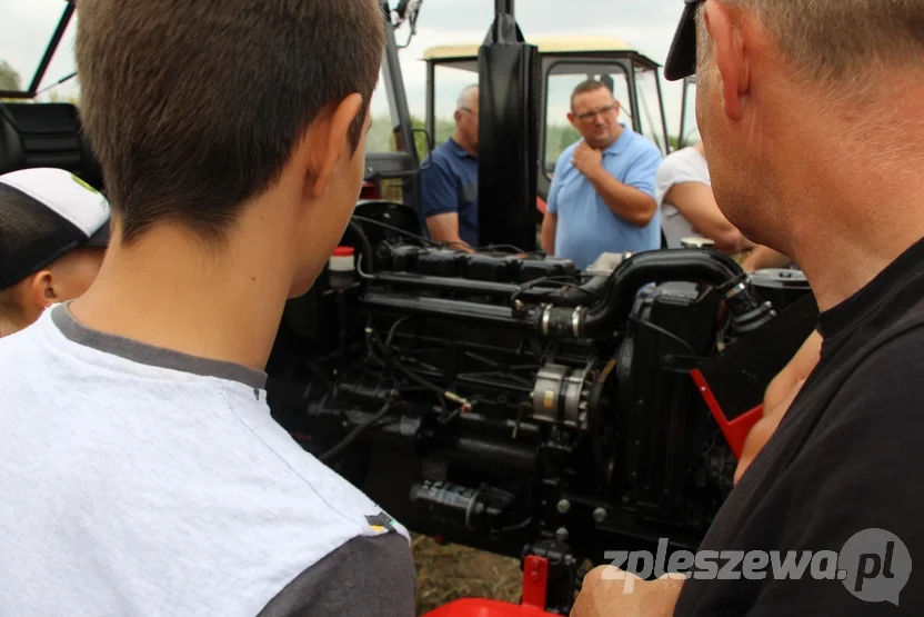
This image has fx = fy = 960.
Checking: how far is the man in light blue polo shirt near x=602, y=185 from my camera right now? Measure in metres. Format: JSON Answer: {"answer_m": 3.7}
Now find how far the man in light blue polo shirt near x=602, y=185 is from the air intake pipe near x=656, y=274. Measure in metres. Format: JSON Answer: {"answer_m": 1.3}
Does a 0.037 metres opening suffice to grasp the air intake pipe near x=656, y=274 across its width? Format: JSON Answer: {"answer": false}
Could you estimate how far the air intake pipe near x=656, y=274 is from the camera? Measure in metres. Format: JSON Answer: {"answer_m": 2.5}
